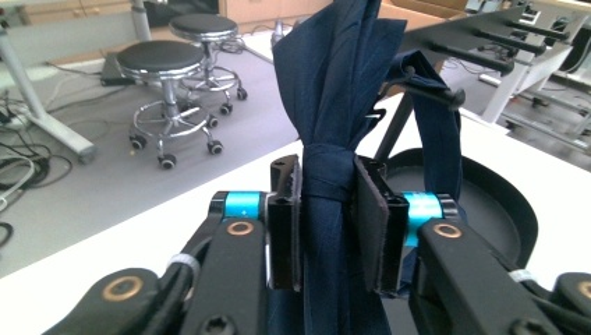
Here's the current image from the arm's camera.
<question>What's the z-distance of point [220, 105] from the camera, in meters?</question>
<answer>approx. 1.69 meters</answer>
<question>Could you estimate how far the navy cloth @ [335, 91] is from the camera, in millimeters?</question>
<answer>approx. 98 millimeters</answer>
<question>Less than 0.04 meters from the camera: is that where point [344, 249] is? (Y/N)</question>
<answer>N</answer>
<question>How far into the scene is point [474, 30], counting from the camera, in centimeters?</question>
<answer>approx. 19 centimeters</answer>
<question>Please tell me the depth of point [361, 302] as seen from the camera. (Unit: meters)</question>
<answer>approx. 0.09 meters</answer>
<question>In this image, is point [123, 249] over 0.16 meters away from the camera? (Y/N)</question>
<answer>Y</answer>
